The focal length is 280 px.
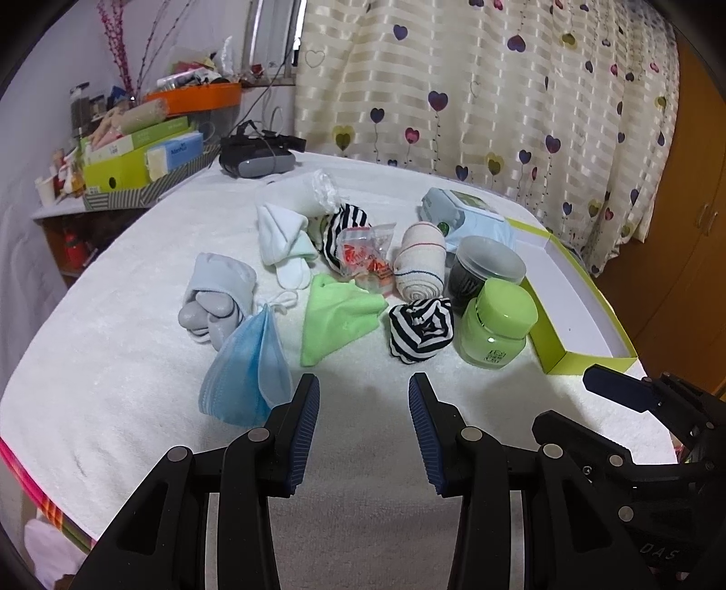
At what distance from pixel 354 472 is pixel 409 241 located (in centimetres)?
20.2

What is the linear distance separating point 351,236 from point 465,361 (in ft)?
0.472

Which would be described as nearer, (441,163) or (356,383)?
(356,383)

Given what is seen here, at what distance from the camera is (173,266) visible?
0.247 meters

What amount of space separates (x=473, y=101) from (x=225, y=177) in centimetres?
65.5

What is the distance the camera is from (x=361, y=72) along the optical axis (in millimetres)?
538

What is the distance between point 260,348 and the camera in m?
0.162

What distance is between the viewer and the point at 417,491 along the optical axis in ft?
0.453

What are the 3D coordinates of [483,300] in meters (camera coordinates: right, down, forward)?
(0.089, -0.006, 0.191)

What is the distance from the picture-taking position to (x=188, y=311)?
0.169 m

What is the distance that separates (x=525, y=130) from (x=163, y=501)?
0.978 metres

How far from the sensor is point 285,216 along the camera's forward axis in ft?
0.745

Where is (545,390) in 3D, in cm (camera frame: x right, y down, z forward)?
(16.3, 7.3, 20.3)

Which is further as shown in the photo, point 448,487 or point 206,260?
point 206,260

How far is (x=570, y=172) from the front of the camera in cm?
67.9

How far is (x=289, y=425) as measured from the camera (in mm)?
83

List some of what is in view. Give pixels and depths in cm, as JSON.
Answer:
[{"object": "green cloth", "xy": [338, 318], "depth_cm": 20.6}, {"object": "blue face mask", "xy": [247, 368], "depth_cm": 14.9}, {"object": "white towel-covered table", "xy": [136, 362], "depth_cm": 16.2}, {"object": "rolled bandage", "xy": [419, 263], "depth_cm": 23.6}, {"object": "striped black-and-white sock ball", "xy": [419, 329], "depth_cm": 20.1}, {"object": "VR headset", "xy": [256, 156], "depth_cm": 42.2}]

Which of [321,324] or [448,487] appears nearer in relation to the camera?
[448,487]
